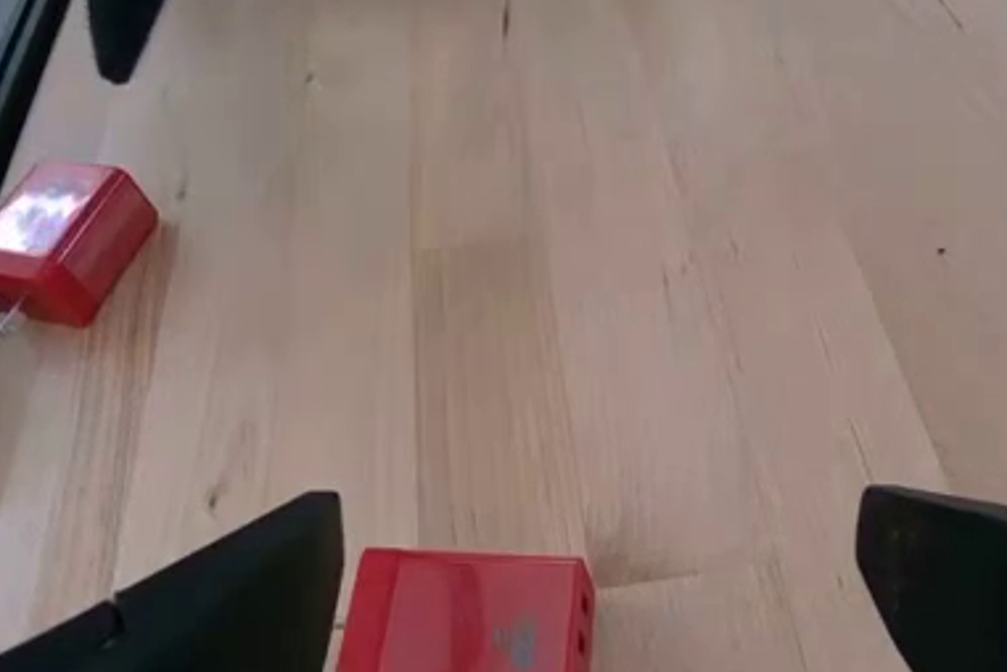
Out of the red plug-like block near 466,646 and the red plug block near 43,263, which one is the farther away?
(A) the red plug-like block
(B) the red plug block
(B)
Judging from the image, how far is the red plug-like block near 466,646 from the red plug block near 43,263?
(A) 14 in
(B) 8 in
(B)
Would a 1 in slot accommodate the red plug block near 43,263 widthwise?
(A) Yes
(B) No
(B)
